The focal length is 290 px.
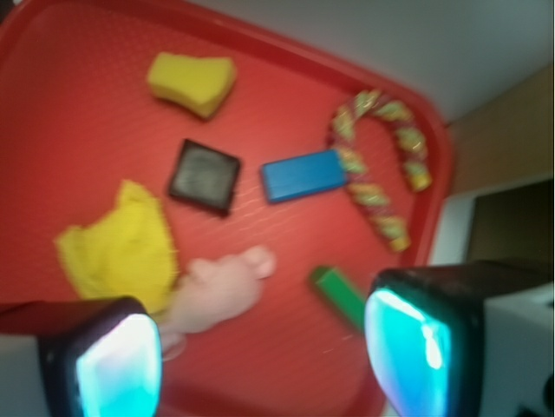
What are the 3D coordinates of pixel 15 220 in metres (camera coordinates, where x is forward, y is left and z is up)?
(0.200, 0.187, -0.006)

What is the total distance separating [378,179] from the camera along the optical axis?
0.240m

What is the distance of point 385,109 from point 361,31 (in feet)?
0.213

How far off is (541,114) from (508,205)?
7.8 centimetres

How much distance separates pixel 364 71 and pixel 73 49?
0.246 metres

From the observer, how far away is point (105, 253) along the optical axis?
0.609ft

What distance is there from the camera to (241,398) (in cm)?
20.6

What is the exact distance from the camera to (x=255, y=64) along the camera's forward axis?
0.784ft

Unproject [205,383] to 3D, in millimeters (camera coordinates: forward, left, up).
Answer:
(204, 42, -125)

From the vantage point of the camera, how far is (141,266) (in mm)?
188

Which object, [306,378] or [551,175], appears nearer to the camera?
[551,175]

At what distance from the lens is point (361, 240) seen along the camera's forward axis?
0.231 meters

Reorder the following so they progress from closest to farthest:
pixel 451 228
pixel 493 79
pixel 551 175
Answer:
1. pixel 551 175
2. pixel 493 79
3. pixel 451 228

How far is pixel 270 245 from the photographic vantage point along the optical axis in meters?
0.222

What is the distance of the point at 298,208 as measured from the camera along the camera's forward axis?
8.97 inches

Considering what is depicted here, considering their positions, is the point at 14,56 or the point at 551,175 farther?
the point at 14,56

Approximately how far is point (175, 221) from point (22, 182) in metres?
0.122

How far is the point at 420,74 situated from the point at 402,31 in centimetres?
4.3

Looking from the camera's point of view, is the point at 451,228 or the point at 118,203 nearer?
the point at 118,203

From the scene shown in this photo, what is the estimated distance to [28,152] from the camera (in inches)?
8.16

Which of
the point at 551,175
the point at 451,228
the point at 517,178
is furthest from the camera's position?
the point at 451,228

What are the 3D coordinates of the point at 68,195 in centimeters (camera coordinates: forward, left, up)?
(20.8, 14.7, 1.3)

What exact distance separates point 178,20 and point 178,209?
0.157 metres
